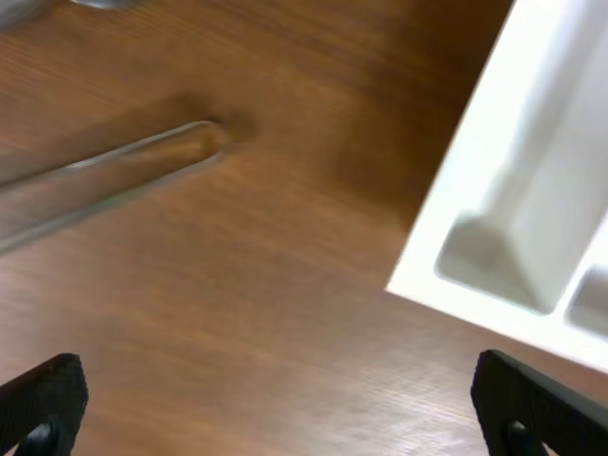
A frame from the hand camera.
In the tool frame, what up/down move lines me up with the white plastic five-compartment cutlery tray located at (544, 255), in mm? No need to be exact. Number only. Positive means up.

-38

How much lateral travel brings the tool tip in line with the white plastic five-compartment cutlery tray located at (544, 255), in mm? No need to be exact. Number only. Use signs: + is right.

+142

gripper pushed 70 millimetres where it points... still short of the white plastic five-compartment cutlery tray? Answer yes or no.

yes

